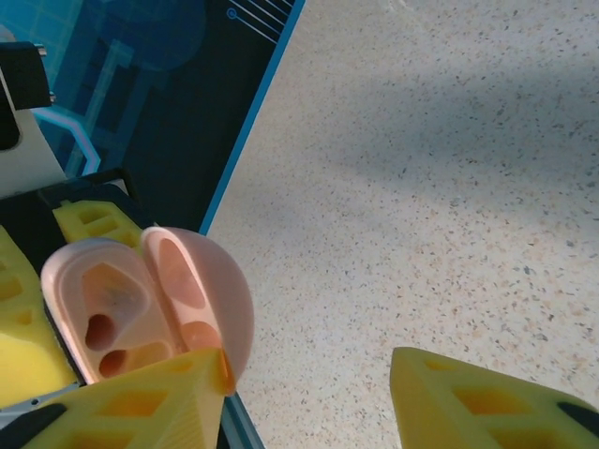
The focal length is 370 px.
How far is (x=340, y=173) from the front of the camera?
0.394m

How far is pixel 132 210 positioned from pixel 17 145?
52 millimetres

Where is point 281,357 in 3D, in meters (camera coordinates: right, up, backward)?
(-0.018, -0.138, -0.378)

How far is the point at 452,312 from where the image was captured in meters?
0.244

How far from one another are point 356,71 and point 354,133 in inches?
3.51

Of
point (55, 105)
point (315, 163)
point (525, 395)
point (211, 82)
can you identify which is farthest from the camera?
point (211, 82)

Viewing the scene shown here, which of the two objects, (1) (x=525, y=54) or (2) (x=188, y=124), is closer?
(1) (x=525, y=54)

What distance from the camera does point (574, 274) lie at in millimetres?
195

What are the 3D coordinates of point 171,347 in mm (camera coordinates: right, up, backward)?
(-35, -34, -100)

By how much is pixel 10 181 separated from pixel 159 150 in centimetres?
54.7

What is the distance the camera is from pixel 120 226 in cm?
13.2

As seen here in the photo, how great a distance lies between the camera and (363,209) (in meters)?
0.349

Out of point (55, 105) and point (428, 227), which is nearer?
point (428, 227)

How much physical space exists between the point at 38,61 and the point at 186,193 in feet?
1.909

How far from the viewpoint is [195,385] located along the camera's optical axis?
0.072 metres

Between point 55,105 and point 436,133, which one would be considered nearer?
point 436,133

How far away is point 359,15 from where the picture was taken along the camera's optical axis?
468 mm

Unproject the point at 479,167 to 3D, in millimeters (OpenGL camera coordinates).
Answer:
(129, 41, -262)

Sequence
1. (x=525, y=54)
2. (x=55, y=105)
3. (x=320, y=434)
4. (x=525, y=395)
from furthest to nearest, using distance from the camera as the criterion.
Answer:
(x=55, y=105), (x=320, y=434), (x=525, y=54), (x=525, y=395)

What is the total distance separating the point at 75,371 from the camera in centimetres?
9.0

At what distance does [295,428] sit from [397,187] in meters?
0.236

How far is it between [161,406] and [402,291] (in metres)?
0.243

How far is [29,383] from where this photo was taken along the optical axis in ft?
0.306
